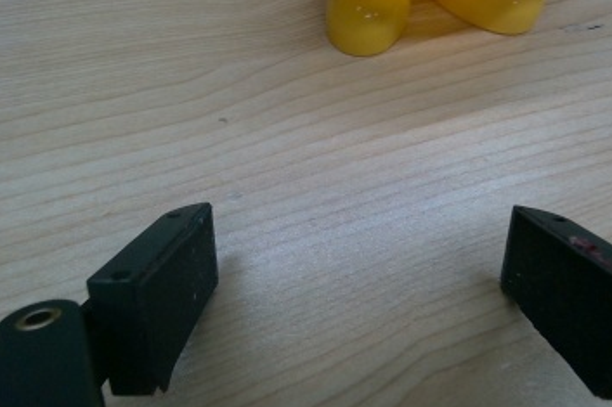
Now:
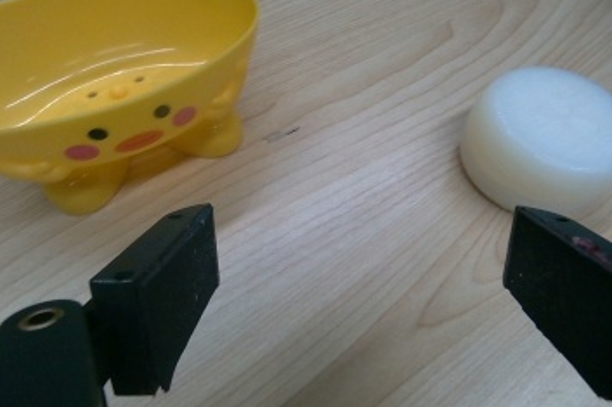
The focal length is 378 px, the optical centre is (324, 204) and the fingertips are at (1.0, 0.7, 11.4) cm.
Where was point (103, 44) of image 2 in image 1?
out of view
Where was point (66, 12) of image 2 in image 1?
out of view
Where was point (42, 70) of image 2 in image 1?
out of view
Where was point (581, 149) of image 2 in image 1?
out of view
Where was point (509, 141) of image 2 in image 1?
out of view
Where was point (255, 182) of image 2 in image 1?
[552, 68]
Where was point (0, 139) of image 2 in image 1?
out of view
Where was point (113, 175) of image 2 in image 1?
[400, 20]
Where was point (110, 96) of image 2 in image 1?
out of view
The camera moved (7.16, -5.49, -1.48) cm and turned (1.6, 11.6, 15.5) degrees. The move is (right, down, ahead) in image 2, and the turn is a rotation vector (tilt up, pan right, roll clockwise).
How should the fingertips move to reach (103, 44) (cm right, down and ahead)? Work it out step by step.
In image 1: out of view, so can't triangulate
Depth ≈ 16.3 cm
Right of the camera ≈ -9.7 cm
Down from the camera ≈ -7.0 cm
Offset = (right, down, depth) - fingertips = (-9.7, -7.0, 16.3) - (1.0, 0.7, 11.4) = (-10.7, -7.7, 4.9) cm
Between the fingers? no
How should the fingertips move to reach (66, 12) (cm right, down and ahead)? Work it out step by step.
In image 1: out of view, so can't triangulate
Depth ≈ 15.1 cm
Right of the camera ≈ -10.4 cm
Down from the camera ≈ -7.8 cm
Offset = (right, down, depth) - fingertips = (-10.4, -7.8, 15.1) - (1.0, 0.7, 11.4) = (-11.4, -8.5, 3.7) cm
Between the fingers? no
